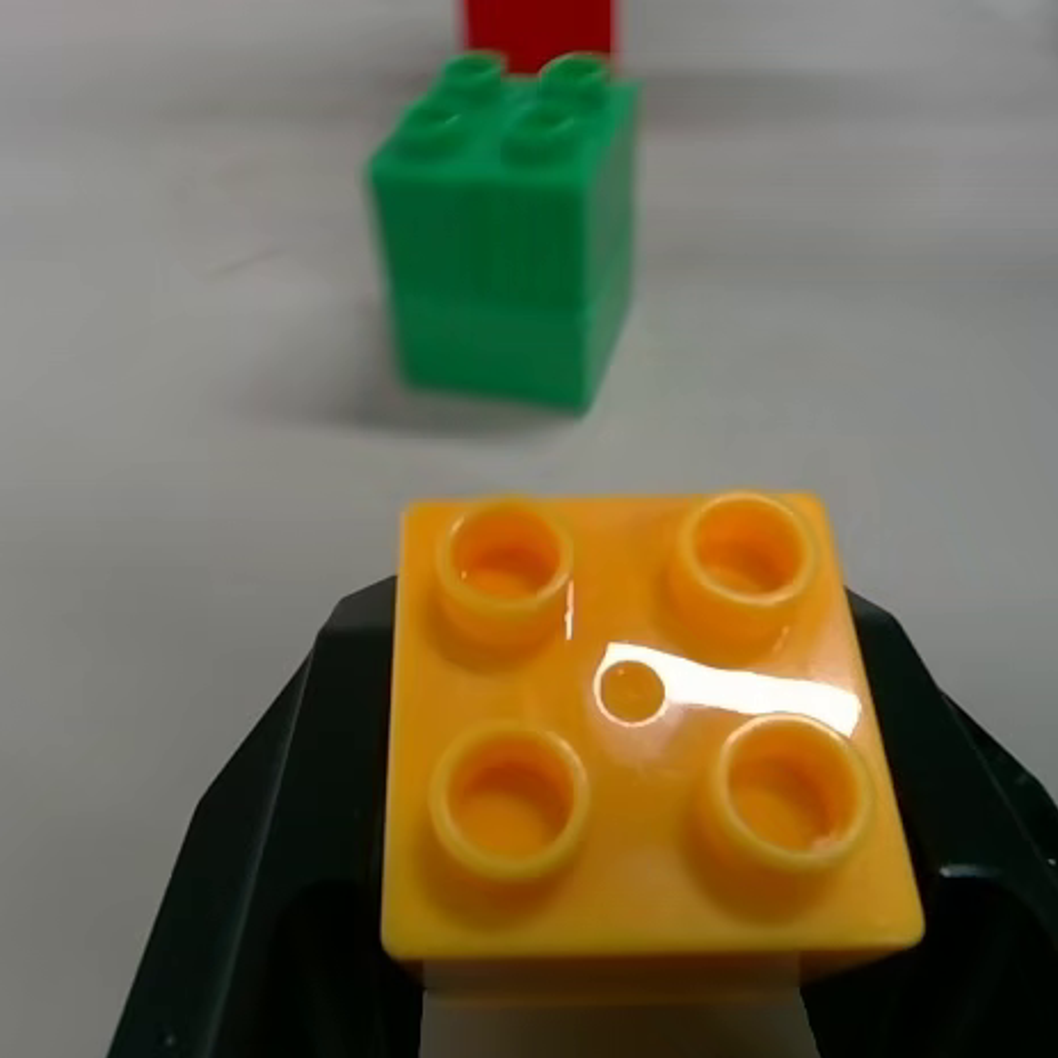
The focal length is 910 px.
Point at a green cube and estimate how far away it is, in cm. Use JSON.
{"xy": [506, 229], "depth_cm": 13.2}
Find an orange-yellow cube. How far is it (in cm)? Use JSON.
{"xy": [643, 741], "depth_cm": 6.3}
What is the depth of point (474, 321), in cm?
14.6
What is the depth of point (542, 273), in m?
0.136
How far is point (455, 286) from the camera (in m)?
0.142
